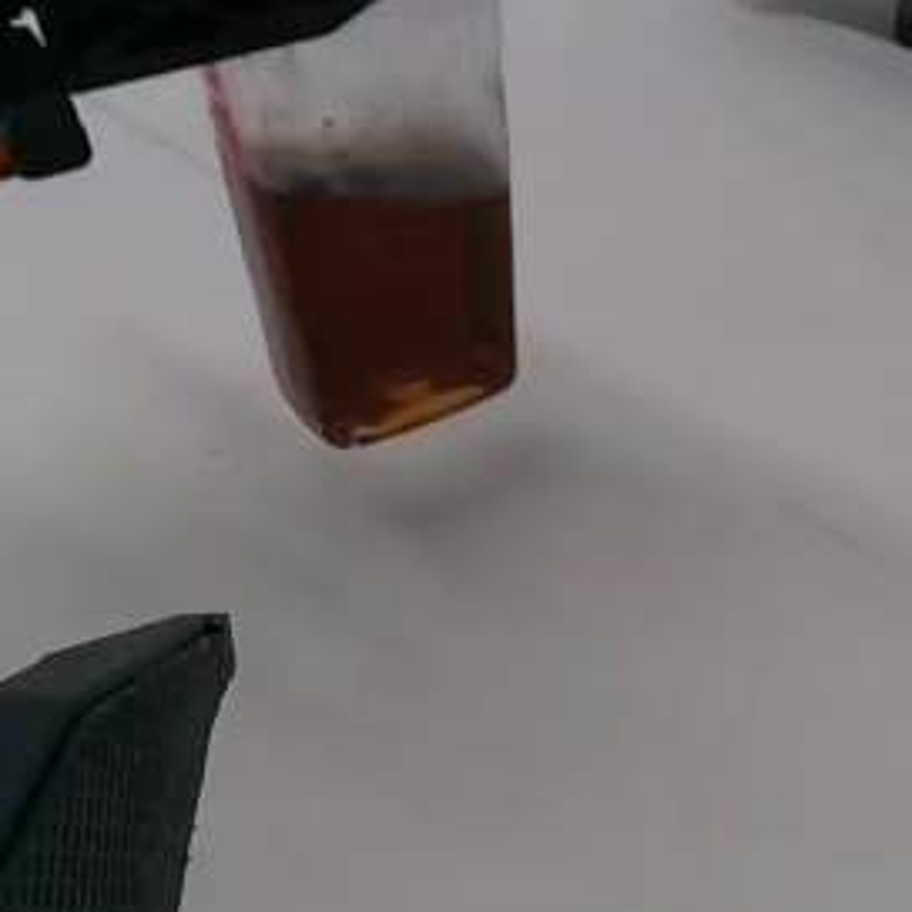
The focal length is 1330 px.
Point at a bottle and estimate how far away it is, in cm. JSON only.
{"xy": [424, 347], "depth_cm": 33.2}
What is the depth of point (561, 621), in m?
0.31
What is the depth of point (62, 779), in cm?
7.1
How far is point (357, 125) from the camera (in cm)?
27.8
